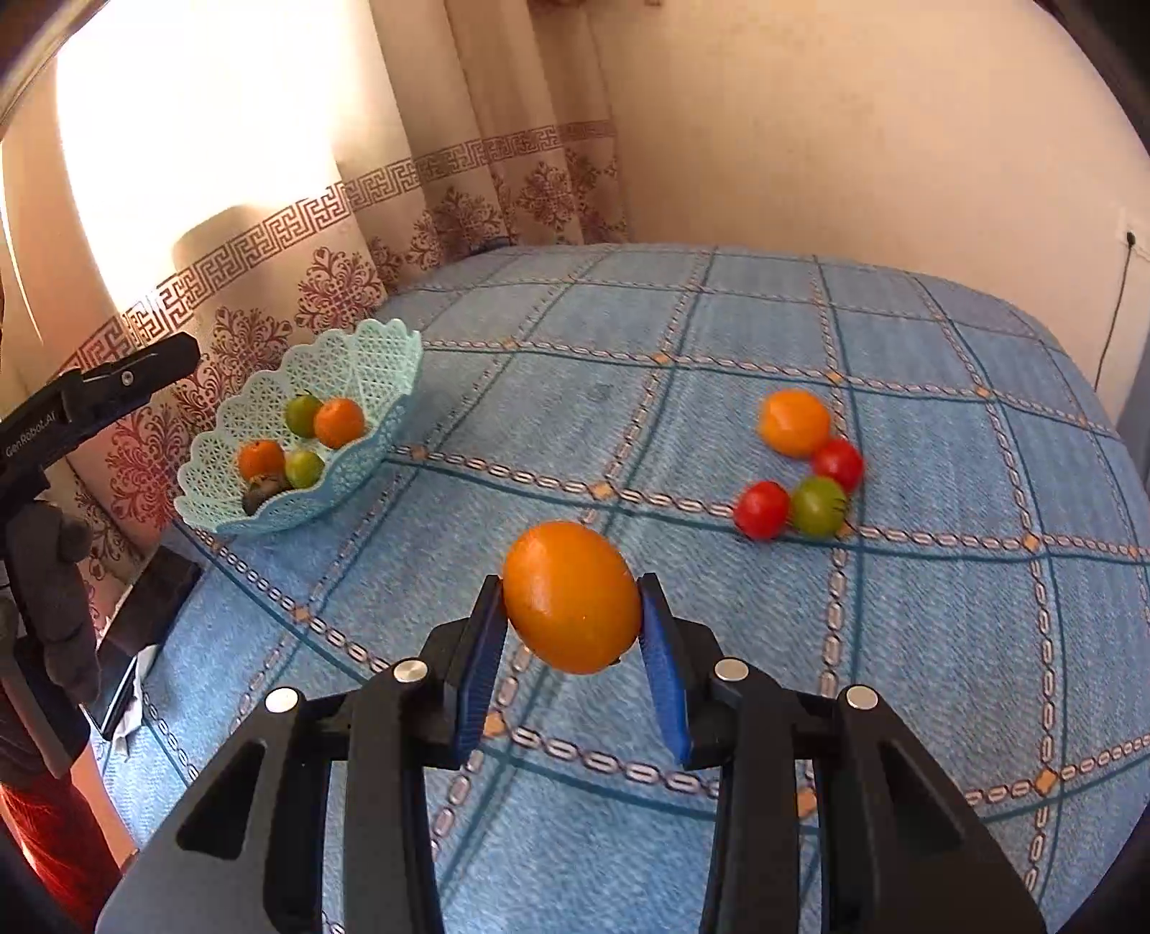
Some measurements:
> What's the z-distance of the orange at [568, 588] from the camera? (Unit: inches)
Approximately 3.9 inches.
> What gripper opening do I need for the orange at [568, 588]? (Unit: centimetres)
Looks like 3.1 centimetres.
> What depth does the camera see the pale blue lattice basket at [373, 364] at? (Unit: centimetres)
Depth: 33.4 centimetres.
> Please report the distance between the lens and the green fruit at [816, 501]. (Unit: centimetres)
The depth is 17.8 centimetres.
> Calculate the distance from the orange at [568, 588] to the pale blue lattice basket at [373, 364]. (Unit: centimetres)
That's roughly 31.0 centimetres.
